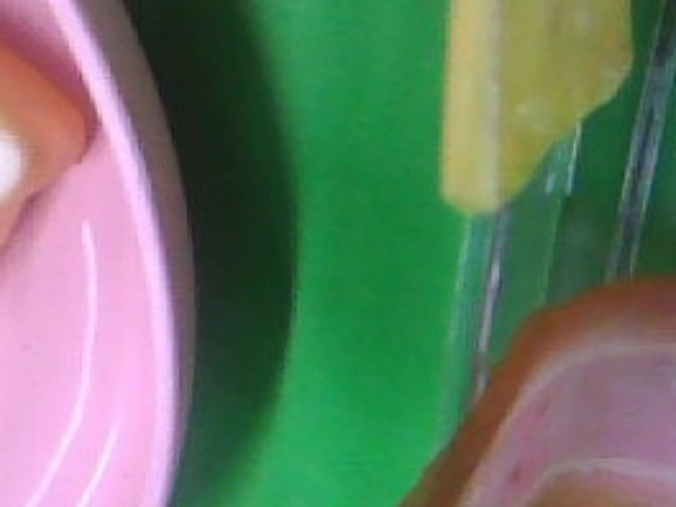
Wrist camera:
### How far from the camera would you say point 459,362 is, in millimetres? Leave out the unit.
194

### Which one is less deep in the scene, point 55,439 or point 282,11?
point 282,11

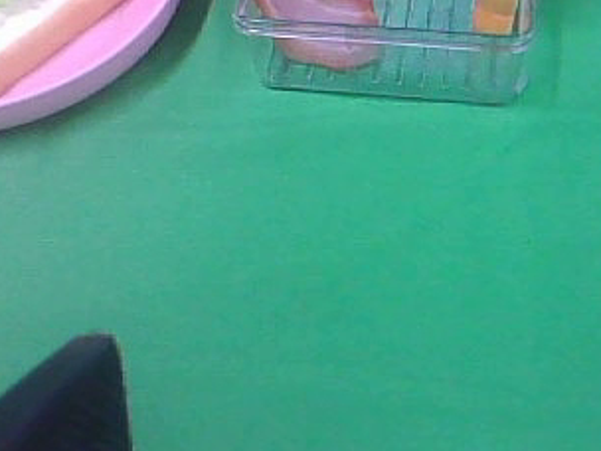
### How far from the camera would you say point 16,299 is, in millimetres? Leave out the unit.
412

### Which one is less deep in the scene, point 277,277 or point 252,68?
point 277,277

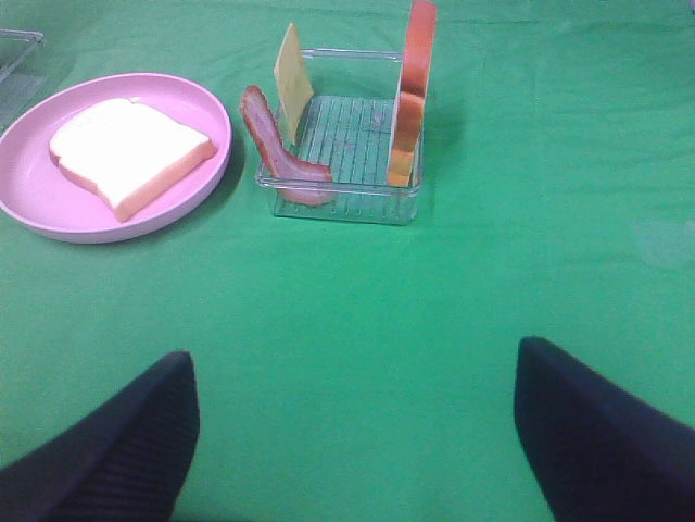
### How far from the camera would you say point 198,228 is, in millimetres? Leave out the unit.
454

### Which one is less deep in the scene, point 682,16 or point 561,383?
point 561,383

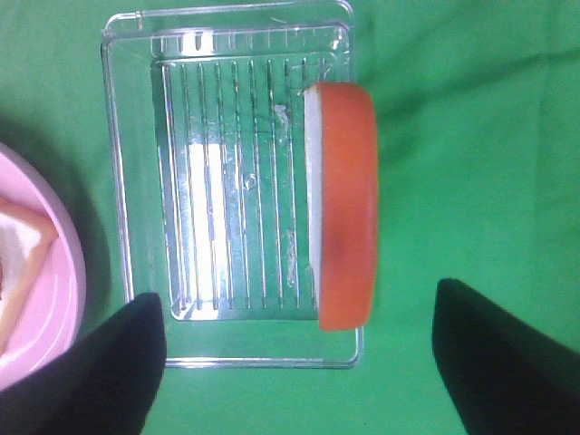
### How far from the camera would you say point 331,57 is, in millimetres? Leave out the unit.
280

### Which one is less deep in the scene, point 389,412 or point 51,389?
point 51,389

